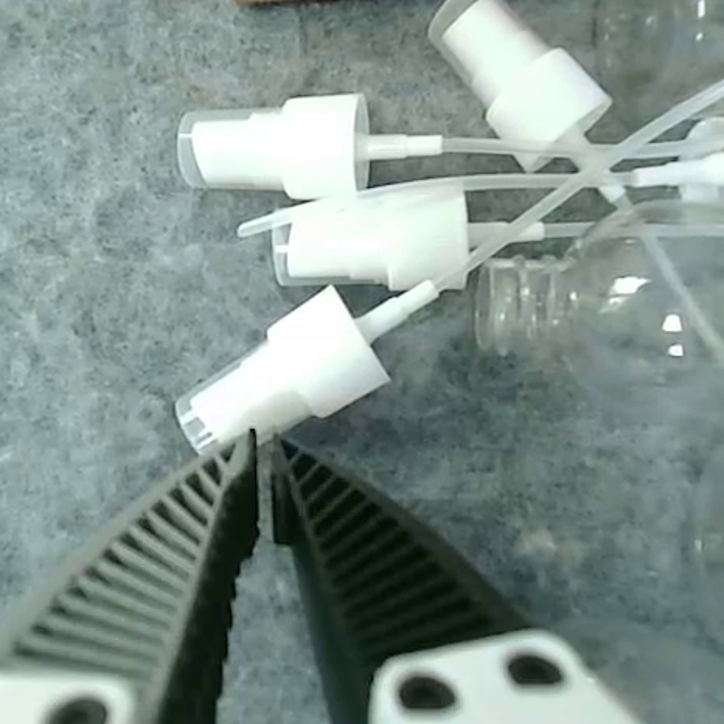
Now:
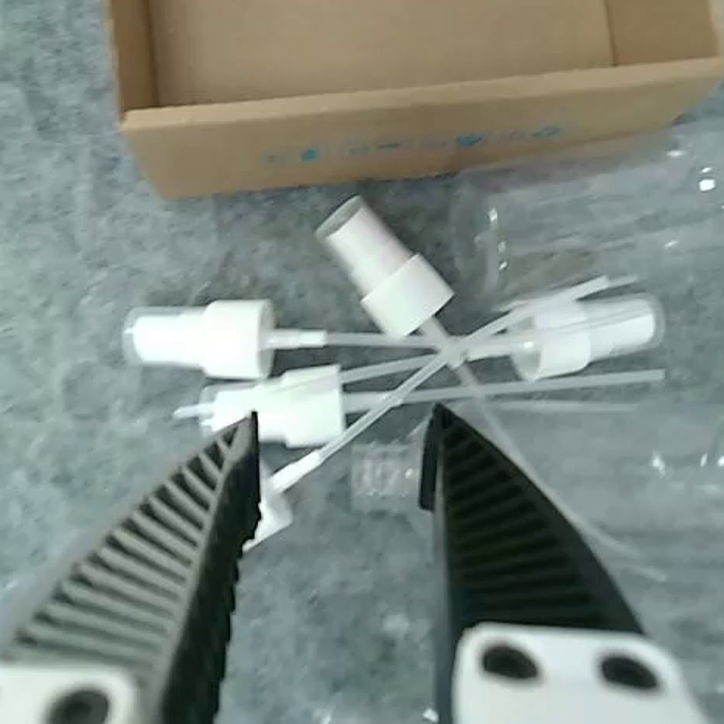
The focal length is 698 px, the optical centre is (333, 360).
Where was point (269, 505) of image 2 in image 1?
[361, 350]
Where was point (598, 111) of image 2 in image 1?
out of view
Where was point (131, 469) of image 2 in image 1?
[175, 322]
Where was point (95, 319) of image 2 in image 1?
[143, 138]
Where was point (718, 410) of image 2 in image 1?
out of view
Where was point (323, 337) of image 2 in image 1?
[440, 143]
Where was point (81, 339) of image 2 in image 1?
[124, 160]
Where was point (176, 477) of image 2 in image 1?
on the gripper
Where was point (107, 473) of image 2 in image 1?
[144, 325]
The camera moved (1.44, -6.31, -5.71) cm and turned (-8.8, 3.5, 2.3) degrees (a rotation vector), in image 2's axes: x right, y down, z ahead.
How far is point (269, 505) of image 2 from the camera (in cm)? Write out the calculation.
In image 1: (361, 350)
Lens distortion: small
With the camera's turn undone = (361, 350) rotated by (8.8, -3.5, -2.3) degrees = (316, 241)
Disparity in y = 241 - 505 = -264 px
Pixels from centre = 241 - 360 = -119 px
Depth = (focal length × move down - pixels from centre × move ahead) / disparity = (698 × (-6.31) - (-119) × (-5.71)) / (-264) = (-4404.38 - 679.49) / (-264) = -5083.87 / (-264) = 19.3 cm
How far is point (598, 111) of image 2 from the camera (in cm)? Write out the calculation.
In image 1: out of view, so can't triangulate
Depth by eye ≈ 18.4 cm
